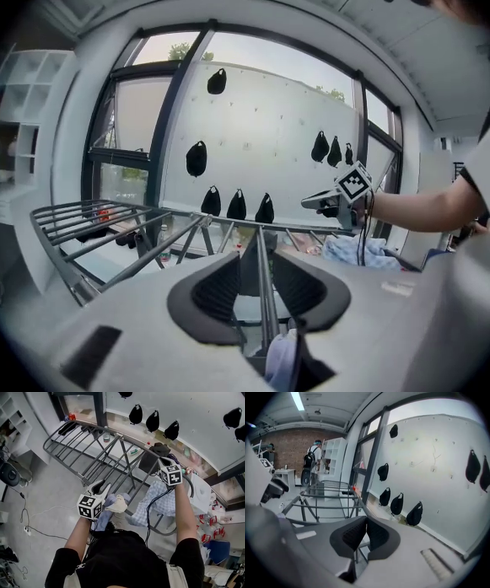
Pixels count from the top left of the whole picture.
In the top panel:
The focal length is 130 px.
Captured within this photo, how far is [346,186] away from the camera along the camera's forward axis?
0.239m

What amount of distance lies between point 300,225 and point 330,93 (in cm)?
130.7

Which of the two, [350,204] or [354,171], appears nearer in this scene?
[354,171]

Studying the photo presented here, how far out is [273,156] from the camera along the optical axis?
0.919 meters

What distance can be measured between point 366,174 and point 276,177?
735 mm

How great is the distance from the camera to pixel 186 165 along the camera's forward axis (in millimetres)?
886

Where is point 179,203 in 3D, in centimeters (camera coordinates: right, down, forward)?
(-50.6, 6.1, 93.0)

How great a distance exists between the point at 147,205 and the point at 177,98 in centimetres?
80.8

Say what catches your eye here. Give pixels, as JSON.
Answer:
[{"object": "blue cloth", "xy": [282, 360]}]

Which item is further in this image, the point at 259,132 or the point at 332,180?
the point at 332,180

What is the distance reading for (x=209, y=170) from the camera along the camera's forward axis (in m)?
0.904

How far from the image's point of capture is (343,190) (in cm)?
24.4

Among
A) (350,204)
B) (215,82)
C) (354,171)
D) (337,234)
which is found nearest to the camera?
(354,171)

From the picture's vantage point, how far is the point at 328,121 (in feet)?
2.950

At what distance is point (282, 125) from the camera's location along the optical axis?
88.5 centimetres

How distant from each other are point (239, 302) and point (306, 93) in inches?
66.55

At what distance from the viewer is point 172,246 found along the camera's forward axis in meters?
0.944

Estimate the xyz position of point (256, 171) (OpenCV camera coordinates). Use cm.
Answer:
(8.7, -18.2, 92.9)
